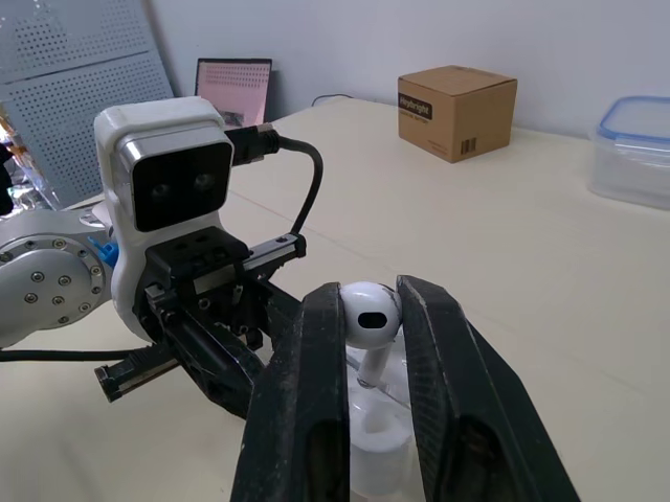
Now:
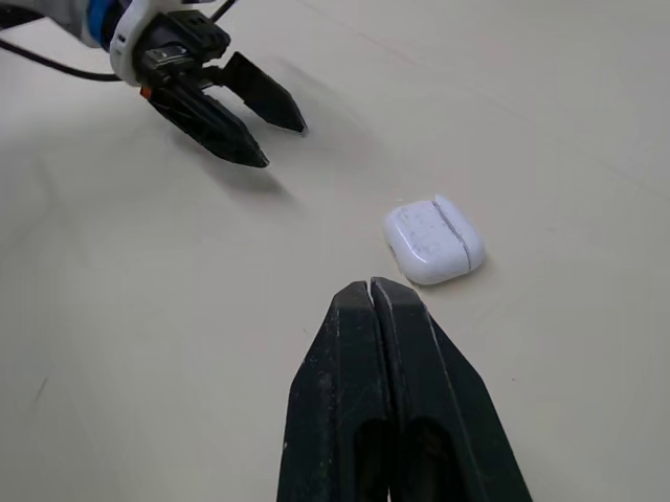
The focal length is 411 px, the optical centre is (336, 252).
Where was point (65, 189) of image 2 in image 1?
[52, 453]
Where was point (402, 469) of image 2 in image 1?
on the gripper
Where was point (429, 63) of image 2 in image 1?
[395, 254]
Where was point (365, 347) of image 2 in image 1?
on the gripper
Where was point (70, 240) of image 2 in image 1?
out of view
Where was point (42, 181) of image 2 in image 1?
[22, 445]
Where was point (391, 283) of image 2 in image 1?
on the gripper
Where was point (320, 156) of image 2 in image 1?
hidden
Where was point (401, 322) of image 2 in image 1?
on the gripper
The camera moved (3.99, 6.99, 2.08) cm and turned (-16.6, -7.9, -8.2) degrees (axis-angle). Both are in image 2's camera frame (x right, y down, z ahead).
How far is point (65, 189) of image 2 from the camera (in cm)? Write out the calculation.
Same point in image 1: (52, 453)
Lens distortion: small
Without the rotation = (52, 453) rotated by (16.6, 7.9, 8.2) degrees = (132, 280)
Disparity in y = 280 - 189 = 91 px
Pixels from centre = 280 - 252 = 28 px
Depth = (focal length * move down - pixels from centre * move ahead) / disparity = (411 * 6.99 - 28 * 2.08) / 91 = (2872.89 - 58.24) / 91 = 2814.65 / 91 = 30.9 cm
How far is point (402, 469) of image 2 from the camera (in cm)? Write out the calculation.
Same point in image 1: it moves with the camera, so can't triangulate
Depth by eye: about 6.1 cm
